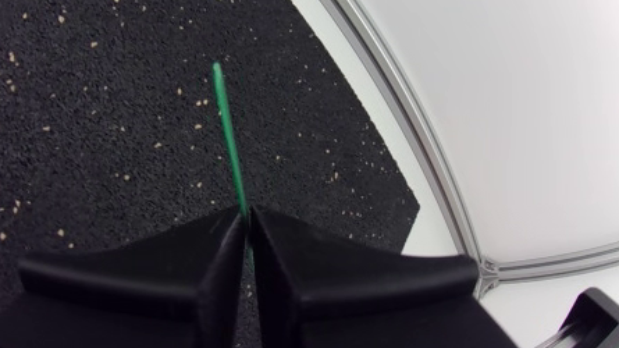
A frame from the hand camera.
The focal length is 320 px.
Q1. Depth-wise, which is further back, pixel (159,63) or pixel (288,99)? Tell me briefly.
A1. Pixel (288,99) is further away.

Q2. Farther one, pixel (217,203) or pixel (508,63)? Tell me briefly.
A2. That's pixel (508,63).

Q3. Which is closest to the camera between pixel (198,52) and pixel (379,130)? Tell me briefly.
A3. Pixel (198,52), by the look of it.

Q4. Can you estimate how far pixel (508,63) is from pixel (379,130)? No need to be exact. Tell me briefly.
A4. Straight line: 0.23 m.

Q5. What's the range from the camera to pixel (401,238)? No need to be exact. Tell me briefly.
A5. It's about 0.44 m away.

